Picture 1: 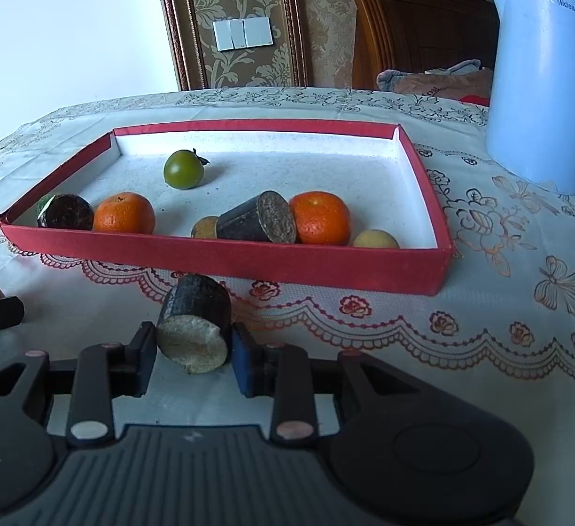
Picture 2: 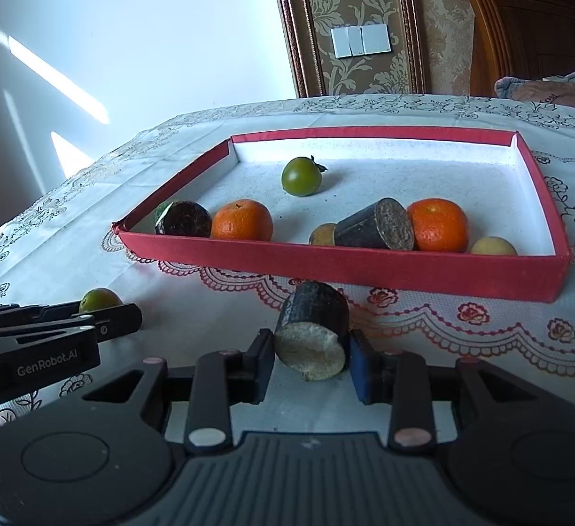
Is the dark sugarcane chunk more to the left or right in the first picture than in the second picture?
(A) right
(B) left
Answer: (B)
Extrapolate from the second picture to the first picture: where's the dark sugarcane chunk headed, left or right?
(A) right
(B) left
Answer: (B)
